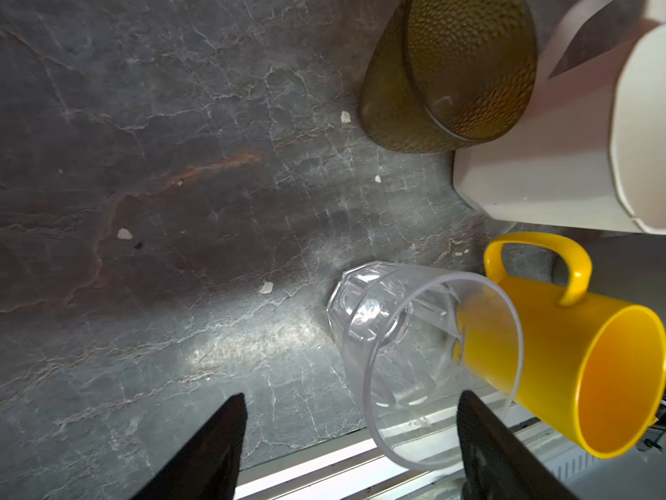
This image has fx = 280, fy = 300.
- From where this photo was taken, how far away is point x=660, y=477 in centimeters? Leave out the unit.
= 35.3
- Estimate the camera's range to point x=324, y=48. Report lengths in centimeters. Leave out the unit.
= 17.7
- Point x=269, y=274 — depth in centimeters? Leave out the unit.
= 18.3
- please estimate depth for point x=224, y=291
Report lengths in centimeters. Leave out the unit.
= 17.6
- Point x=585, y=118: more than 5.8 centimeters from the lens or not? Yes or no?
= Yes
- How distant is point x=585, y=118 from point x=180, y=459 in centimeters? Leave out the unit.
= 17.8
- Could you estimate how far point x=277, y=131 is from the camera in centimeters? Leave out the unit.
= 17.5
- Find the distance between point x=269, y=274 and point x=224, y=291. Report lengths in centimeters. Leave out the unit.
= 2.8
